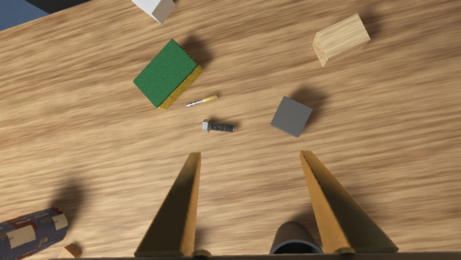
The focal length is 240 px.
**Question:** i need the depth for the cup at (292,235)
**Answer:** About 28.7 centimeters

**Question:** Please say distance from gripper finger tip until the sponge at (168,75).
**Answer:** About 29.6 centimeters

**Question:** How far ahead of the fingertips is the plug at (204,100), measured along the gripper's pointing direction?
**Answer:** About 25.4 centimeters

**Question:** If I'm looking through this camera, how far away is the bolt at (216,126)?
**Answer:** About 37.8 centimeters

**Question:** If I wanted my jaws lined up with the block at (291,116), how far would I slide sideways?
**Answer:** 7.6 centimeters right

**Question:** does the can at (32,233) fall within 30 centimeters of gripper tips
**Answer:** No

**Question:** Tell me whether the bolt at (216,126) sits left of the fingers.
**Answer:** Yes

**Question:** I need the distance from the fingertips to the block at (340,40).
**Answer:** About 28.0 centimeters

